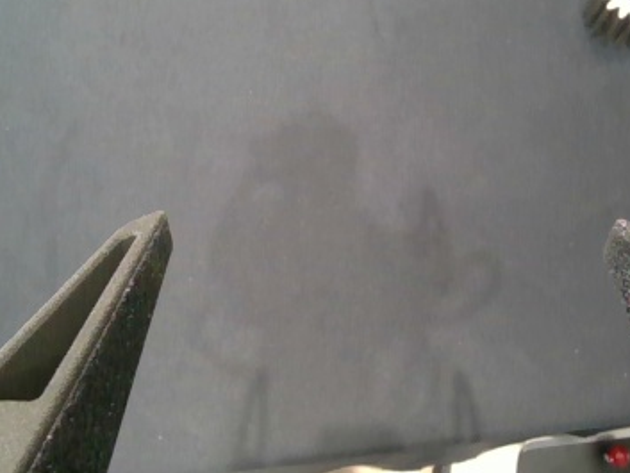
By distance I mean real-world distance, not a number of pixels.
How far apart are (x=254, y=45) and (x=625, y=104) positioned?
0.747 ft

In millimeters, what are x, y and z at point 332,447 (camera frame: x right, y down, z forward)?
(10, 109, 297)

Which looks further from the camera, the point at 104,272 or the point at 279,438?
the point at 279,438

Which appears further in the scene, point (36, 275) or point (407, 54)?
point (407, 54)

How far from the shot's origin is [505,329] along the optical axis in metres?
0.309

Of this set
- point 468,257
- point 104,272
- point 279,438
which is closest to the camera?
point 104,272

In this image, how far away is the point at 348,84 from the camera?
352 millimetres

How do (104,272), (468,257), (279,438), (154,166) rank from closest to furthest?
(104,272) < (279,438) < (468,257) < (154,166)

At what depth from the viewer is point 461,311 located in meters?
0.313

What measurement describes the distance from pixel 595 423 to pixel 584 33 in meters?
0.233

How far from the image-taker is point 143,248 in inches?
4.31

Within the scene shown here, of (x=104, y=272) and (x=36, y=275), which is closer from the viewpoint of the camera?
(x=104, y=272)

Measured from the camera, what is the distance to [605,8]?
0.333 meters

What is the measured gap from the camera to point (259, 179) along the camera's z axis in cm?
33.8

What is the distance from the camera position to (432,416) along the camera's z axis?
299 millimetres

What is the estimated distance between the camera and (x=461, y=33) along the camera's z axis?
0.358 m

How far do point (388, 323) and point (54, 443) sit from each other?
25.1 cm

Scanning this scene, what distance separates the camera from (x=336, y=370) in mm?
307

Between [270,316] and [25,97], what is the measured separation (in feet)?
0.663

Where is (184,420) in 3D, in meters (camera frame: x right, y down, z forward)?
(-0.068, 0.097, 0.304)

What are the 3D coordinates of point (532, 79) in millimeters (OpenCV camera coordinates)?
(132, -95, 347)

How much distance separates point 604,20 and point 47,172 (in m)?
0.342

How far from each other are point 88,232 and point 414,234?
185 millimetres
